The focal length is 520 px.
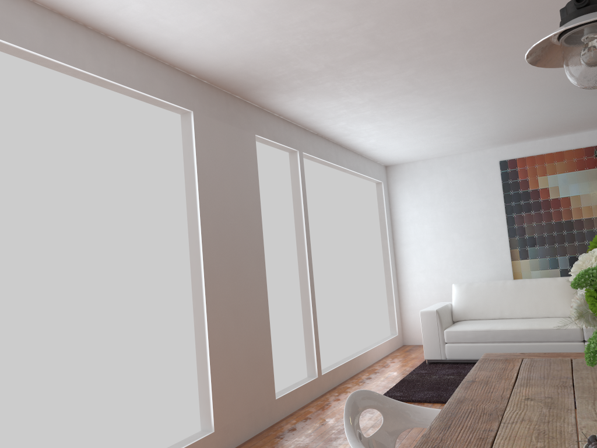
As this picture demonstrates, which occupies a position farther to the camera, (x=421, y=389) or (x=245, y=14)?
(x=421, y=389)

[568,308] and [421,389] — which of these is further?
[568,308]

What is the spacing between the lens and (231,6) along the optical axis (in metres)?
2.64

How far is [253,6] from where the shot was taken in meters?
2.66

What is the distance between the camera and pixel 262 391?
12.6 ft

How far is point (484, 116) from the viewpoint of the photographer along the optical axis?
5.14 meters

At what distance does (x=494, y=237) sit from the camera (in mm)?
6652

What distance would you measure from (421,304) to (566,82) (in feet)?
11.8

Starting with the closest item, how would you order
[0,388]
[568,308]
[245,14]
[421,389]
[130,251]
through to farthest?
1. [245,14]
2. [421,389]
3. [568,308]
4. [0,388]
5. [130,251]

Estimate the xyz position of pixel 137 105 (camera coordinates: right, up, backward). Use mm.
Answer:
(-2490, 1832, -7985)

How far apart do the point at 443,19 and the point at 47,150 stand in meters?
6.17

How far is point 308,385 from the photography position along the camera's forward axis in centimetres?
448

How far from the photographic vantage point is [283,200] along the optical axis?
891 cm

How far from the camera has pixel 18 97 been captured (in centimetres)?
694

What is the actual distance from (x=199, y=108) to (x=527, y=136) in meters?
4.33

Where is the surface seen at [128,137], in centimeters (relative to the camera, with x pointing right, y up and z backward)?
(-263, 133, -799)

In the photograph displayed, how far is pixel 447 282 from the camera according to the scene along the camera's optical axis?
690cm

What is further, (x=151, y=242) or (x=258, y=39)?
(x=151, y=242)

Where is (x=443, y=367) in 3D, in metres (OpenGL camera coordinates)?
(1.50, -1.48, -5.33)

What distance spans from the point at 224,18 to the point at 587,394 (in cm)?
238

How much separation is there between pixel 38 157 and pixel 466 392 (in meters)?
7.20

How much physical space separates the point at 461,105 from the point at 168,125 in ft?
16.6

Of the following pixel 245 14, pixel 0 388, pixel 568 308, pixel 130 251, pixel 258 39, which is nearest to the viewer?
pixel 245 14
